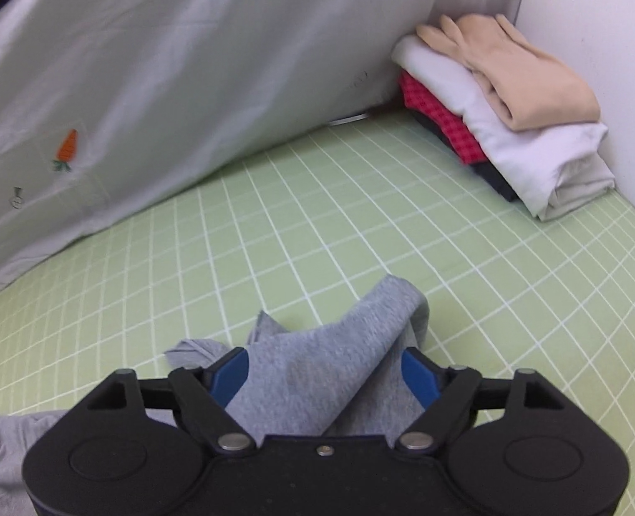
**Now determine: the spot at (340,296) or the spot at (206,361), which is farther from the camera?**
the spot at (340,296)

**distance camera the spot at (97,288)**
32.0 cm

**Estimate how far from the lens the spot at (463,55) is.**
31.9 cm

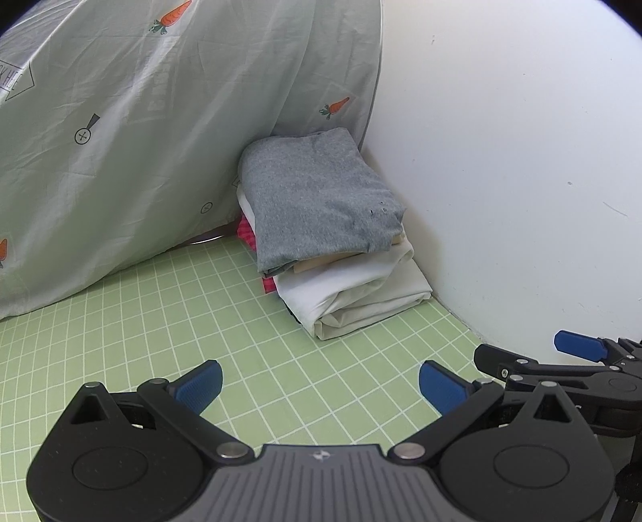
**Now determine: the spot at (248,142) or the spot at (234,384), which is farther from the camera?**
the spot at (248,142)

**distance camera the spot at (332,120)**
49.7 cm

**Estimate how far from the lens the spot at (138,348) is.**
37.6 cm

